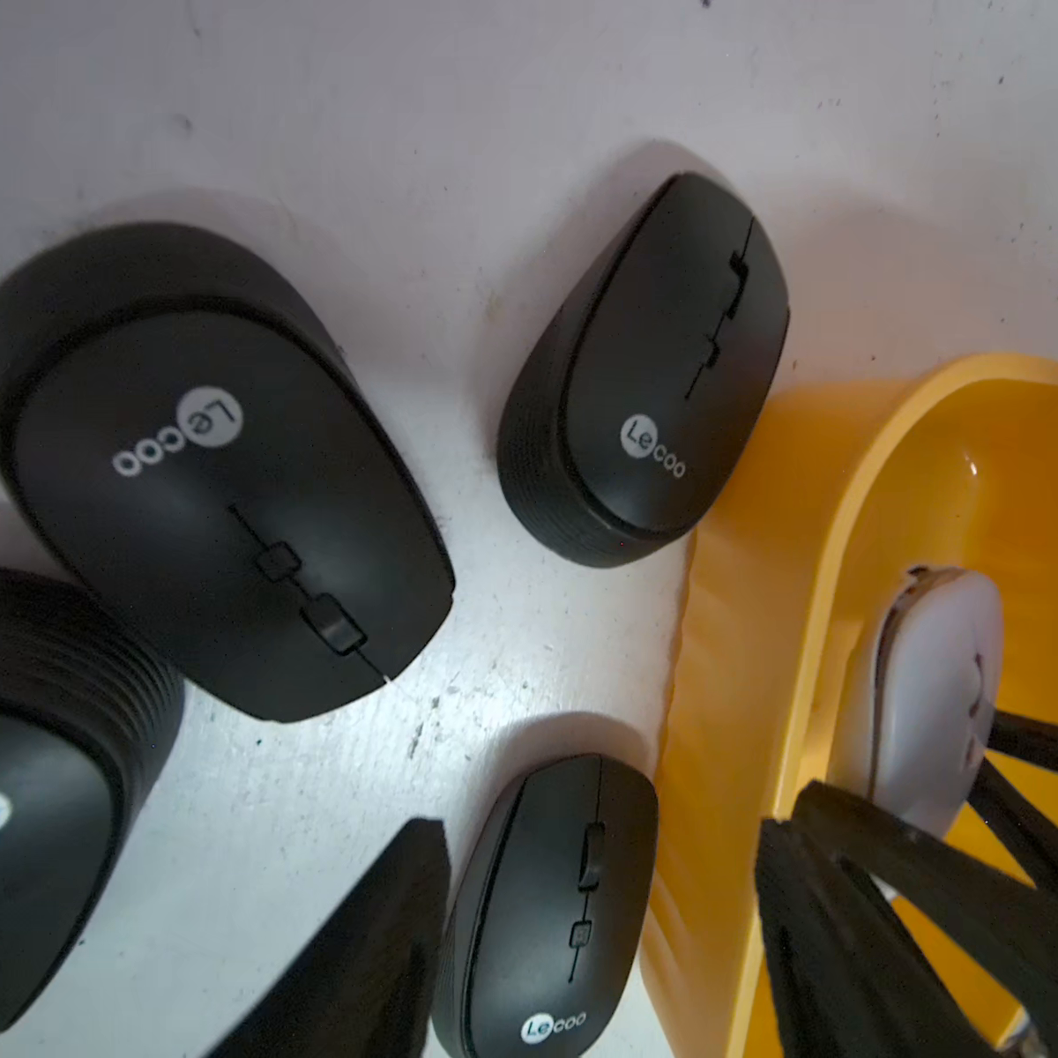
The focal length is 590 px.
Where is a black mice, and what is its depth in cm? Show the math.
Pixel: (644, 380)
Opposite edges: (548, 547), (752, 215)
Apparent size = sqrt((752 - 548)^2 + (547 - 215)^2) = 390 px
True size: about 9.8 cm
Depth = focal length * true size / apparent size = 590 * 9.8 / 390 = 14.8 cm
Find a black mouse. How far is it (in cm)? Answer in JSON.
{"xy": [551, 901], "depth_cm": 16.5}
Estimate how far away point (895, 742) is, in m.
0.150
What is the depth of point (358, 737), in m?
0.157
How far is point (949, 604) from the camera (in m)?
0.153
